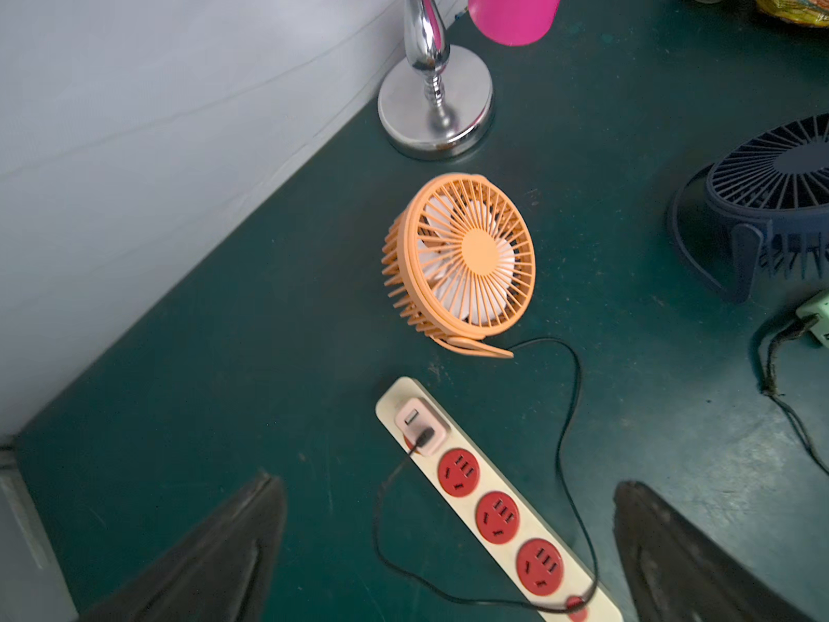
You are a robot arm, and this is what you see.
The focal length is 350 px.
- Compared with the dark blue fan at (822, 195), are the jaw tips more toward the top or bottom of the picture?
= Bottom
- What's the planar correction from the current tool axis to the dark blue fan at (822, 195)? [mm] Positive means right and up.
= (261, 40)
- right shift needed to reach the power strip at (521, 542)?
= Yep
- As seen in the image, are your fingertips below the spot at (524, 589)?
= Nope
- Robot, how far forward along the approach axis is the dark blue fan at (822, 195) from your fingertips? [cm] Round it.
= 19
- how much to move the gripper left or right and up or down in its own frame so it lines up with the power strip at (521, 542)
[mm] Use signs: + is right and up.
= (58, -199)
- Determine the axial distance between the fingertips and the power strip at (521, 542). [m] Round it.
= 0.10
